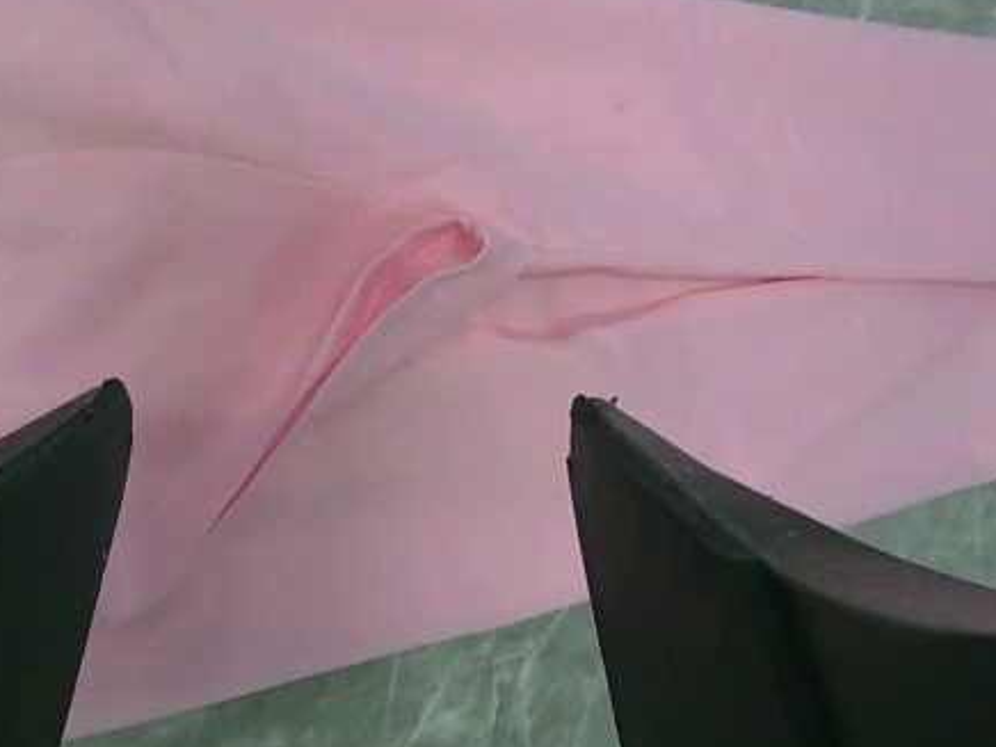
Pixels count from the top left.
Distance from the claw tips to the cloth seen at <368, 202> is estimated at 0.14 meters.
